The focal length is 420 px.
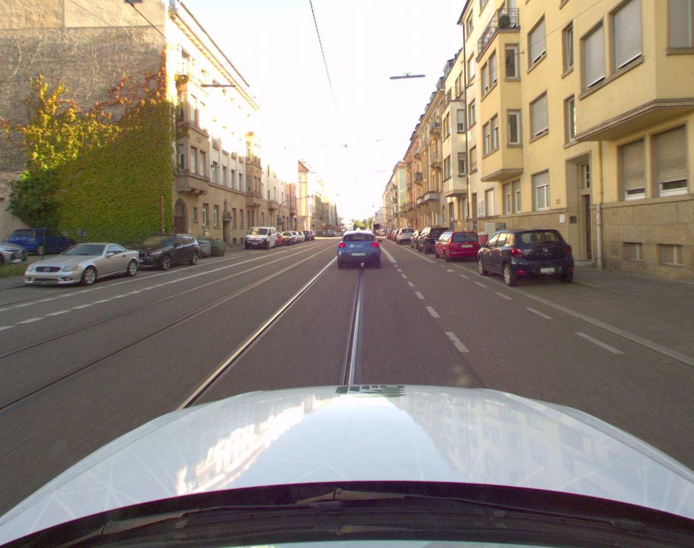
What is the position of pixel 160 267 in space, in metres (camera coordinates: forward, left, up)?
(18.37, 7.92, 0.34)

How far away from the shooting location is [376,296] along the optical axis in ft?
31.7

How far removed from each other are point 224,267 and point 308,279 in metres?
7.28

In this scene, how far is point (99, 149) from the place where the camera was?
26.6 metres

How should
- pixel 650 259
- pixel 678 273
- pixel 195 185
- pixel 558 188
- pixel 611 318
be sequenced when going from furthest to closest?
pixel 195 185 → pixel 558 188 → pixel 650 259 → pixel 678 273 → pixel 611 318

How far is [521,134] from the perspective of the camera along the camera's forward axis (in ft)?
62.4

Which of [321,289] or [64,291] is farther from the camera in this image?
[64,291]

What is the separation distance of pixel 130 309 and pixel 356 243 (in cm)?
855

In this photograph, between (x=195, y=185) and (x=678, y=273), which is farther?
(x=195, y=185)

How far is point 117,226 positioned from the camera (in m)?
27.0

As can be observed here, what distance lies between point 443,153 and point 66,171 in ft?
87.6

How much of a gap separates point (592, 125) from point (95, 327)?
12.9 metres

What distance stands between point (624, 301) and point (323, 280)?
25.5 feet

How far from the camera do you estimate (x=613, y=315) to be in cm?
718

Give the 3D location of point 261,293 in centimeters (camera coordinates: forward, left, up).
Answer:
(1034, 203, -44)

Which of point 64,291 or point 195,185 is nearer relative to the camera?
point 64,291

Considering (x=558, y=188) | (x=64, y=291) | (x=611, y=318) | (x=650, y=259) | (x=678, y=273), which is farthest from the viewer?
(x=558, y=188)

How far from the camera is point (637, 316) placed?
6.92m

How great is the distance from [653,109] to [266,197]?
47.3 m

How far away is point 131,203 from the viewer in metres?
26.8

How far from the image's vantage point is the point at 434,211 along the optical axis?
42049mm

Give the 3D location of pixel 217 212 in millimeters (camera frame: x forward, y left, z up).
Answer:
(35958, 10909, 5315)

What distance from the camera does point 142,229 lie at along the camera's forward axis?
88.2ft
